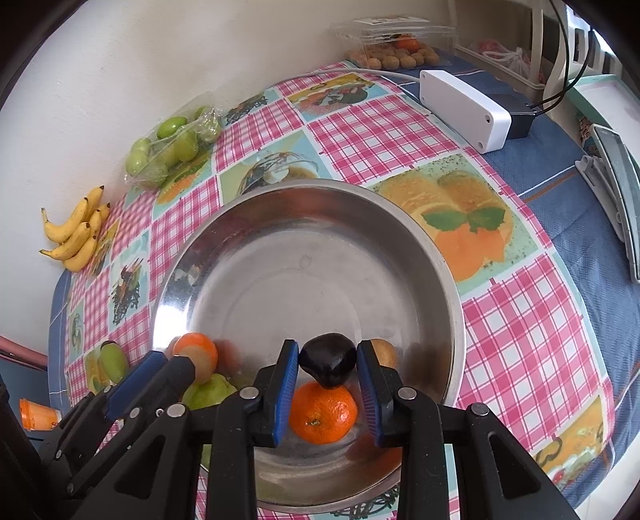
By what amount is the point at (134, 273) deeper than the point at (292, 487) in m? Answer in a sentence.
The depth gap between the point at (292, 487) and the farther point at (134, 273) is 0.141 m.

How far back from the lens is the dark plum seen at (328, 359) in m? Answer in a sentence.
The estimated depth of the dark plum seen at (328, 359) from the camera is 0.115 m.

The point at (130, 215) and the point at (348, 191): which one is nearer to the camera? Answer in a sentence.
Of the point at (130, 215) and the point at (348, 191), the shallower in depth is the point at (348, 191).

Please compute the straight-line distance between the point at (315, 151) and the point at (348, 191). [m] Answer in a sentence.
Going straight from the point at (315, 151) to the point at (348, 191) covers 0.103 m.

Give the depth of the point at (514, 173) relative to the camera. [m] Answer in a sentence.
Measured from the camera, the point at (514, 173) is 0.160 m away.

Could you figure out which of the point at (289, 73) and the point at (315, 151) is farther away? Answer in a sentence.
Comparing how far the point at (289, 73) and the point at (315, 151) are from the camera, the farther is the point at (289, 73).

